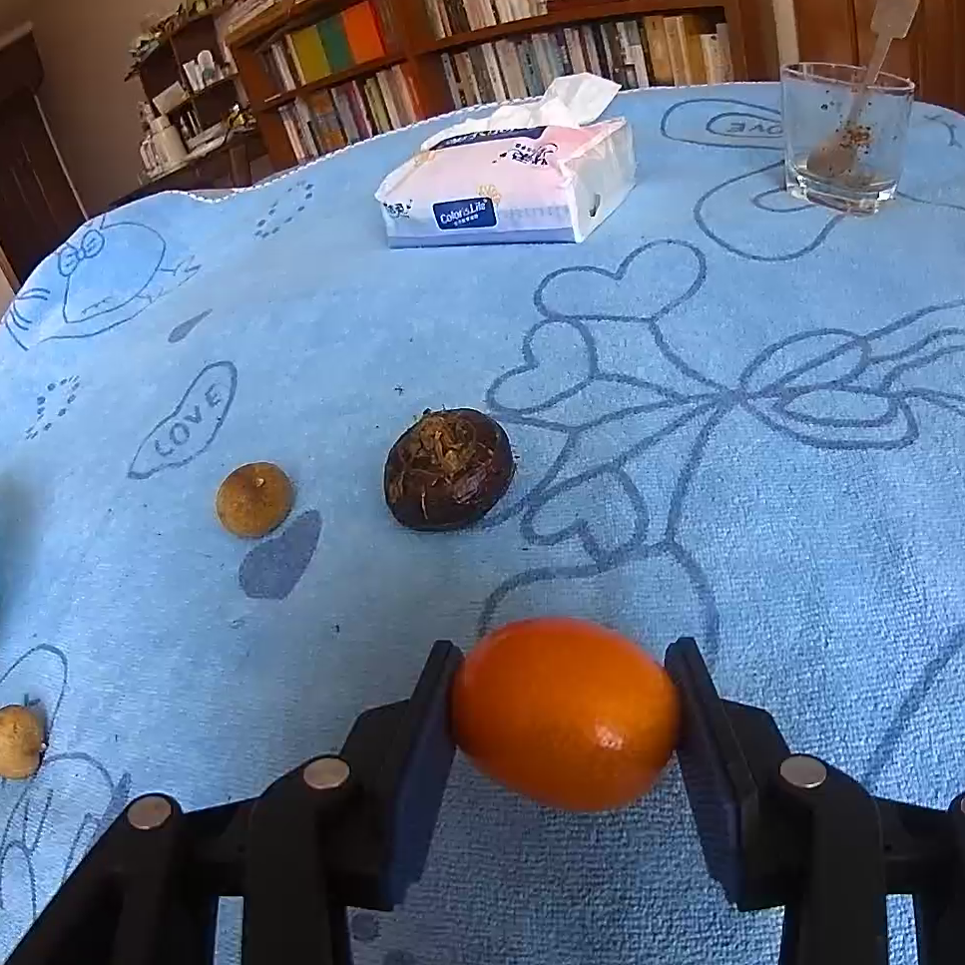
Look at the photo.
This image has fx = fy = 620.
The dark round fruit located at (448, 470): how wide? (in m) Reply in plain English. The span of the dark round fruit located at (448, 470) from edge to edge is 0.039 m.
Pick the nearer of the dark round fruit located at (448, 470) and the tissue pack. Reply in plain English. Of the dark round fruit located at (448, 470) and the tissue pack, nearest the camera position is the dark round fruit.
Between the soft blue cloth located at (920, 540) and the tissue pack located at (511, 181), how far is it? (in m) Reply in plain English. The soft blue cloth lies at a distance from the tissue pack of about 0.244 m.
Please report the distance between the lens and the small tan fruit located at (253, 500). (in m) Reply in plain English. In camera coordinates, the small tan fruit located at (253, 500) has a depth of 0.188 m.
